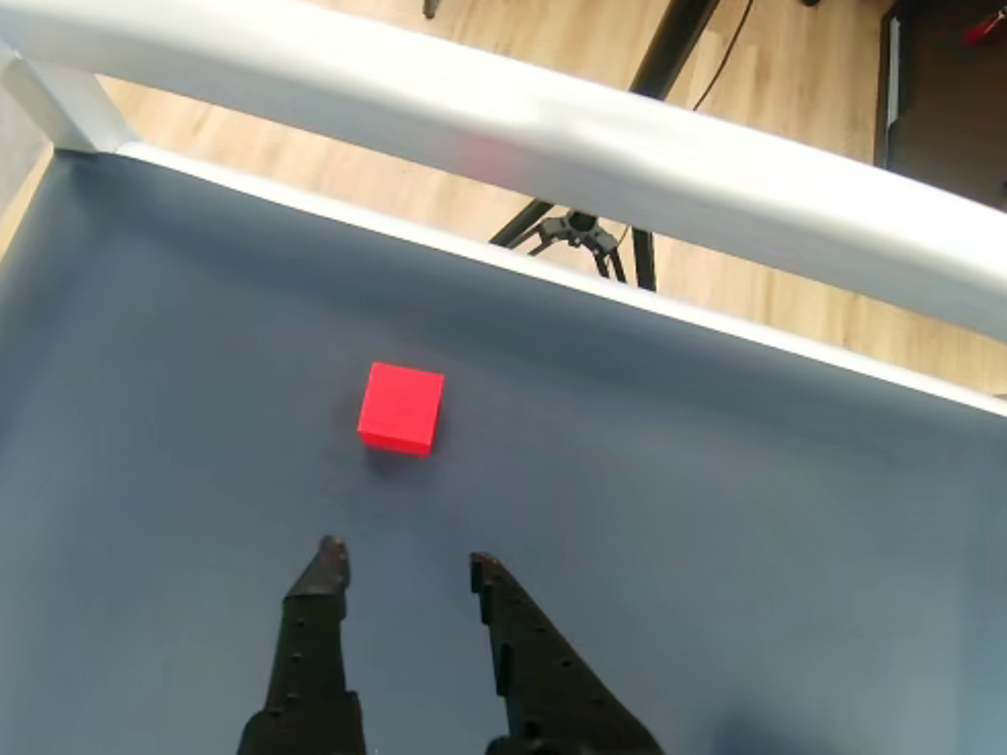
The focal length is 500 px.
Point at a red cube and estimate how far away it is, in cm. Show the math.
Position in the image: (403, 405)
Opposite edges: (391, 452), (408, 368)
Span in pixels = √((408 - 391)² + (452 - 368)²) = 86 px
Real span ≈ 3.7 cm
Depth = focal length · real span / span in pixels = 500 · 3.7 / 86 = 21.5 cm
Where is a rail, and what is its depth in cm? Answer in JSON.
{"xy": [616, 138], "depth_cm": 16.0}
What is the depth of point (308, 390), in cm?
23.3
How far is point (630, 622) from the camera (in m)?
0.211
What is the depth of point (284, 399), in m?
0.232
